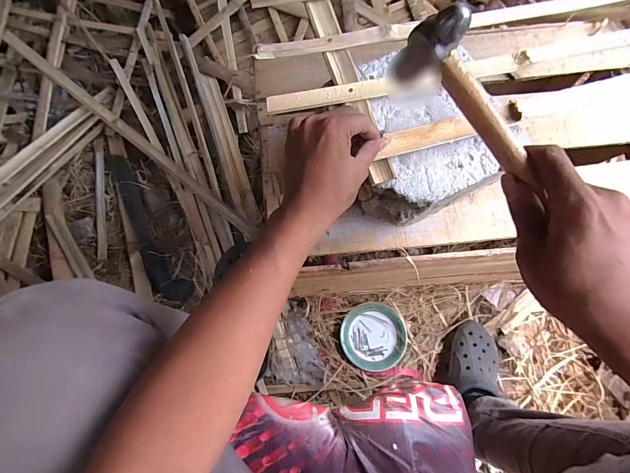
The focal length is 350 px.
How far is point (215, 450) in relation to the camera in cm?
24.7

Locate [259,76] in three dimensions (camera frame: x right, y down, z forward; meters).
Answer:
(-0.085, -0.243, 0.526)

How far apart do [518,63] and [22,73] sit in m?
1.09

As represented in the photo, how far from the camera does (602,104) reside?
504mm

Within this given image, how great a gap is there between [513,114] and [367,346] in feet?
1.68

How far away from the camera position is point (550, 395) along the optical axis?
0.72m

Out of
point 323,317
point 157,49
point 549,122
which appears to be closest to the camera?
point 549,122

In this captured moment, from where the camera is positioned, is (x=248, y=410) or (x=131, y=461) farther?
(x=248, y=410)

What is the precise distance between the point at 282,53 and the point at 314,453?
504 mm

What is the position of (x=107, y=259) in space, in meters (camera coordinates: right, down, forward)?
(-0.475, 0.053, 0.790)

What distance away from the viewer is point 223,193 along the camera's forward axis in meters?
0.81

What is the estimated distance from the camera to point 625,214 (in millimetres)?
217

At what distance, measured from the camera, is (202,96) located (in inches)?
32.65

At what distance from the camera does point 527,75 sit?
1.719ft

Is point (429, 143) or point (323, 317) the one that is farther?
point (323, 317)

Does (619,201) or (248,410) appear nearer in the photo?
(619,201)

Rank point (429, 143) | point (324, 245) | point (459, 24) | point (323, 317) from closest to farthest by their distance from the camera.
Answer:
1. point (459, 24)
2. point (429, 143)
3. point (324, 245)
4. point (323, 317)

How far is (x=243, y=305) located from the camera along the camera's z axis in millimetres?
269

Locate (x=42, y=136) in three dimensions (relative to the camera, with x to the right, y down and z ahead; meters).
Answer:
(-0.659, -0.242, 0.836)

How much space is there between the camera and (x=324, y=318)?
2.418ft

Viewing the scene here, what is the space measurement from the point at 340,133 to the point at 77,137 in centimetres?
81.8

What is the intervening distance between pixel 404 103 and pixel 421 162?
77 millimetres

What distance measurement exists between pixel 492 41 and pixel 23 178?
3.256ft
